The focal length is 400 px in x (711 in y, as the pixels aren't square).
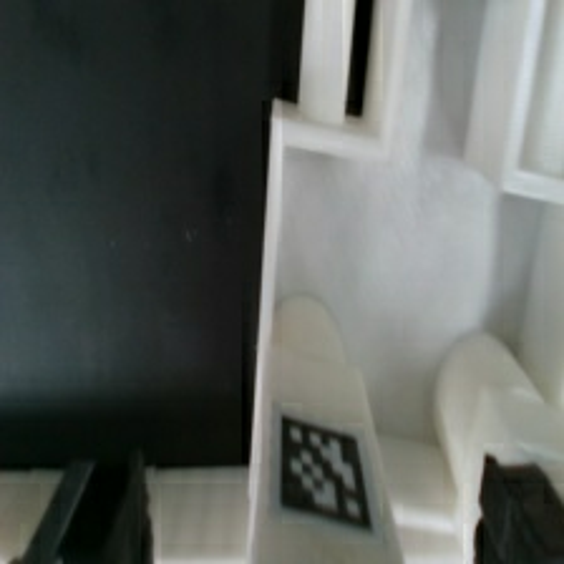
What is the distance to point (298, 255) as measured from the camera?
0.15 meters

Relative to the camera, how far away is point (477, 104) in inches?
5.35

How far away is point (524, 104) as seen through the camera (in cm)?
11.1

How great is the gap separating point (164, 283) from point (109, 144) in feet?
0.11

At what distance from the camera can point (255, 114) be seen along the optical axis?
14.1 cm

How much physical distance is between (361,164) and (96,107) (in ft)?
0.31

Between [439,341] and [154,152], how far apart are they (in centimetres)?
11.4

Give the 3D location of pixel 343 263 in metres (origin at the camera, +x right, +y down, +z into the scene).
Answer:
(0.022, -0.003, 0.149)

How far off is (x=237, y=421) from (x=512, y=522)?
0.11 meters

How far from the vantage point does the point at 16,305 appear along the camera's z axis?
15.3 cm

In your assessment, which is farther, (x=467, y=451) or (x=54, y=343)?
(x=54, y=343)

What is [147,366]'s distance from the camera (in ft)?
0.52

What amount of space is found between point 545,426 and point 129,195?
0.14 metres

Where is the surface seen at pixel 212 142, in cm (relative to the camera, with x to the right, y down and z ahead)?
(-2.6, -2.7, 14.3)

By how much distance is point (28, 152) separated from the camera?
14.2 cm

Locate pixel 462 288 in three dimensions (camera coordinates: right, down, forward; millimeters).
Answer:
(67, 2, 151)

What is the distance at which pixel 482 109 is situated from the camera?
13.2 centimetres

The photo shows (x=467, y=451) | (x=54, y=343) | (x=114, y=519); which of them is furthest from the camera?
(x=54, y=343)

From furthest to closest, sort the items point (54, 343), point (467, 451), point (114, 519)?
point (54, 343) > point (467, 451) > point (114, 519)

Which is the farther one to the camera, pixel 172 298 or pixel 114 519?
pixel 172 298

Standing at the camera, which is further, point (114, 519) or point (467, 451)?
point (467, 451)

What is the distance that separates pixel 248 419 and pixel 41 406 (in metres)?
0.08

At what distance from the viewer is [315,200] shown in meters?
0.14
